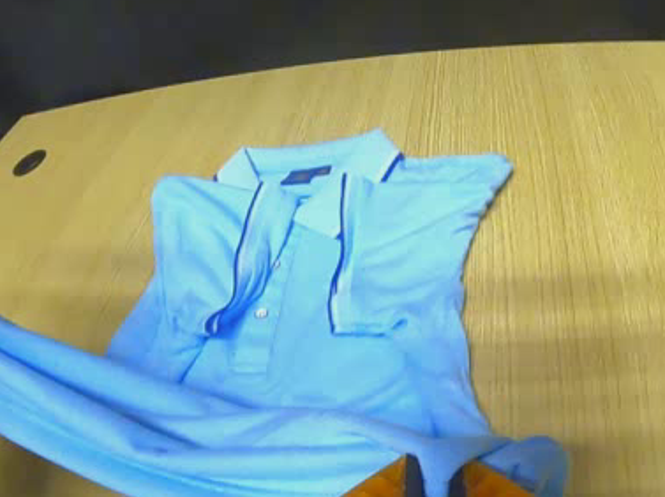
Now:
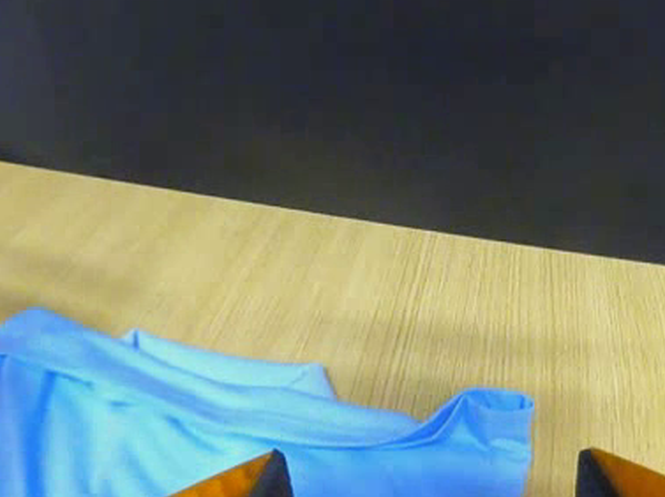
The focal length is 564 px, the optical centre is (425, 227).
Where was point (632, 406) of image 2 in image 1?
[612, 126]
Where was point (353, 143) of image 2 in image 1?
[370, 1]
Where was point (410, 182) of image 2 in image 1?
[416, 20]
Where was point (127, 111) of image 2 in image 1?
[198, 23]
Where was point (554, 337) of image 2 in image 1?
[545, 95]
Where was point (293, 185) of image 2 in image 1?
[335, 45]
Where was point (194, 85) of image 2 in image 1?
out of view
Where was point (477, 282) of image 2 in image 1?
[482, 76]
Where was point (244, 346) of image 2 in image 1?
[330, 140]
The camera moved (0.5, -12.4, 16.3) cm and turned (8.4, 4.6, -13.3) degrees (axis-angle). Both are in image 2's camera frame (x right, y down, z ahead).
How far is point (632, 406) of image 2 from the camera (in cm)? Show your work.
In image 1: (612, 126)
Lens distortion: too large to triangulate
Depth by eye: about 31.9 cm
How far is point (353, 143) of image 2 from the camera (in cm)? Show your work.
In image 1: (370, 1)
Lens distortion: too large to triangulate
Depth by eye: about 40.0 cm
